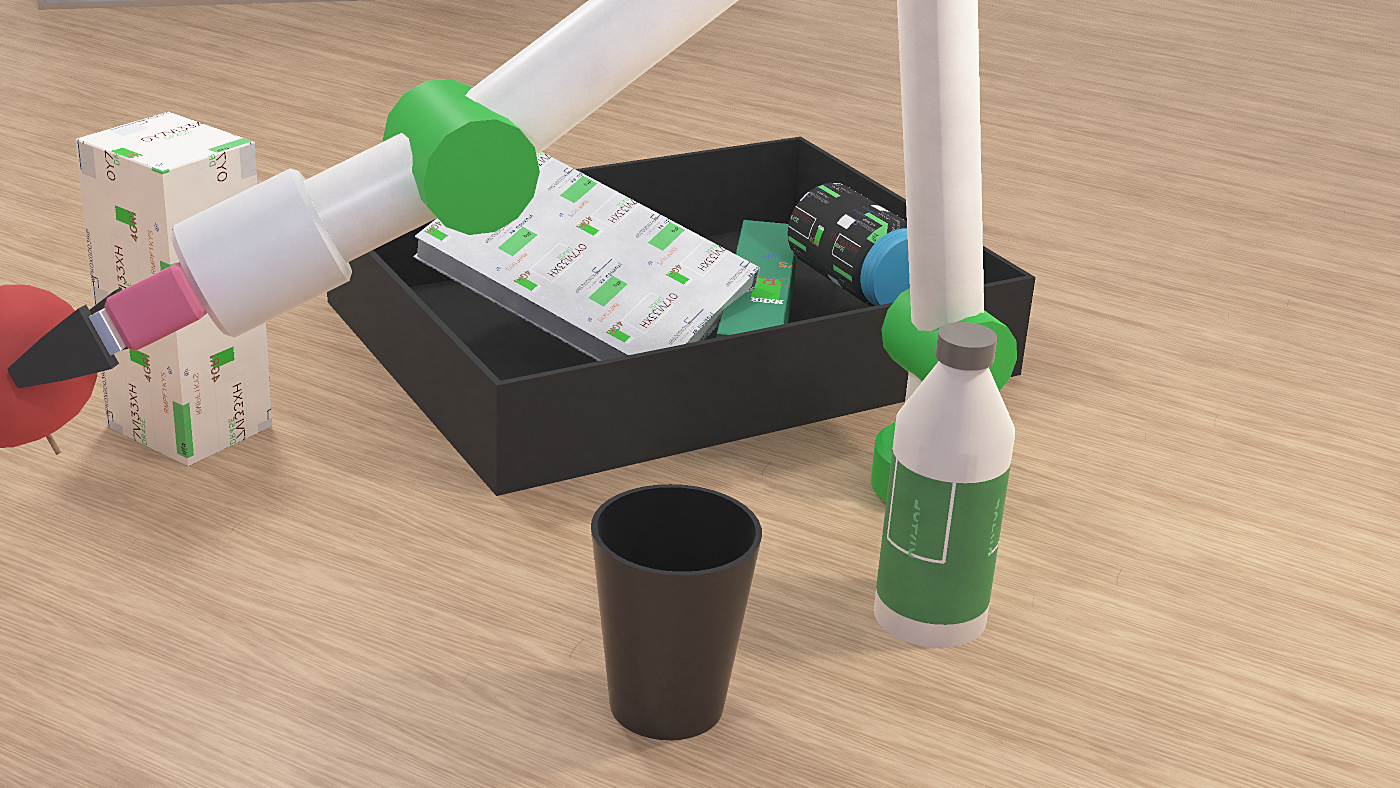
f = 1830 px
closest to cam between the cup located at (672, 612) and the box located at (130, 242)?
the cup
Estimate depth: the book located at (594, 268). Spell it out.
one hundred twenty-three centimetres
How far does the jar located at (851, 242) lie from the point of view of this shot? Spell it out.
one hundred twenty-five centimetres
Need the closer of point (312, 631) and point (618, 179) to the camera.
point (312, 631)
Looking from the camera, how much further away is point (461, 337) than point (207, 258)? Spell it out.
forty-six centimetres
